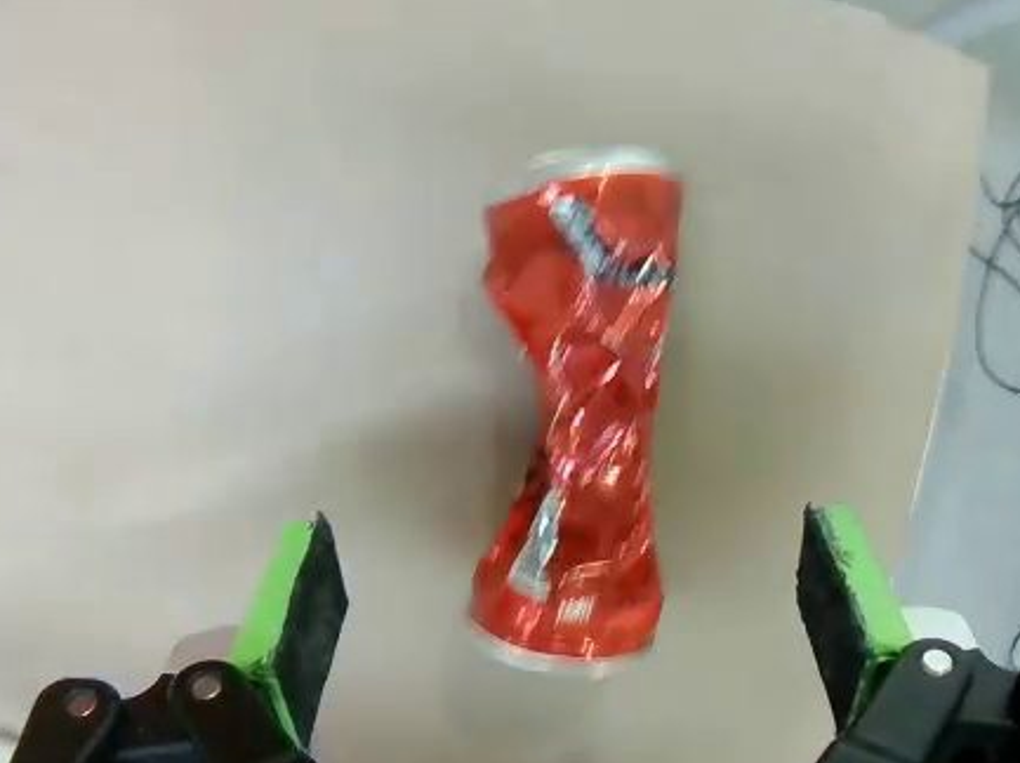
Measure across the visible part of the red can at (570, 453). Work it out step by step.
True size ≈ 11.9 cm
Edge pixels: (560, 660), (586, 166)
Apparent size = √((586 − 560)² + (660 − 166)²) = 495 px
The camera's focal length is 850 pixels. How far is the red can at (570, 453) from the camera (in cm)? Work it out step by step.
Distance = focal length × true size ÷ apparent size = 850 × 11.9 ÷ 495 = 20.4 cm
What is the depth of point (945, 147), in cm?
25.4
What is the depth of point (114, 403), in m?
0.23
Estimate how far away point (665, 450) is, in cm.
25.0
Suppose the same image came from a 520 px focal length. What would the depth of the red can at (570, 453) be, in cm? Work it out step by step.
Distance = focal length × true size ÷ apparent size = 520 × 11.9 ÷ 495 = 12.5 cm
